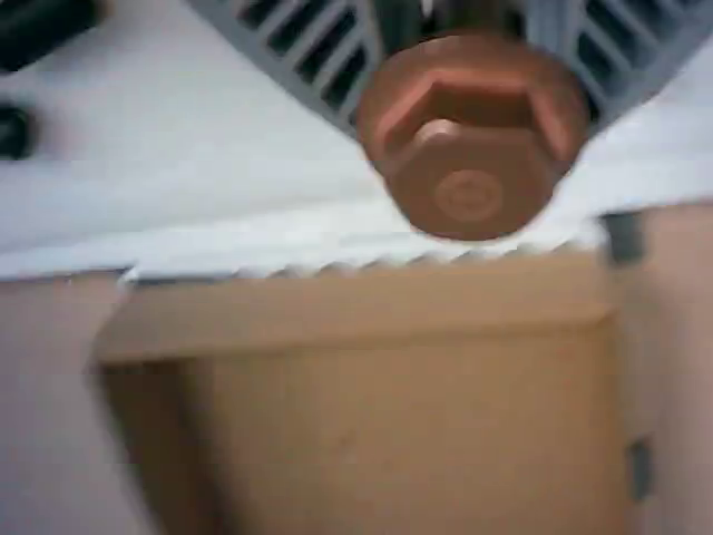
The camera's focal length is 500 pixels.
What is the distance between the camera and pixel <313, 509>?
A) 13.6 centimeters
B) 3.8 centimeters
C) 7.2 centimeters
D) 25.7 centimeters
D
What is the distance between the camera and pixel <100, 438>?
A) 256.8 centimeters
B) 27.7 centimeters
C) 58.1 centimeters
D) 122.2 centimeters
B
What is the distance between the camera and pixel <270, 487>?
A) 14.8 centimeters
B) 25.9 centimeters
B
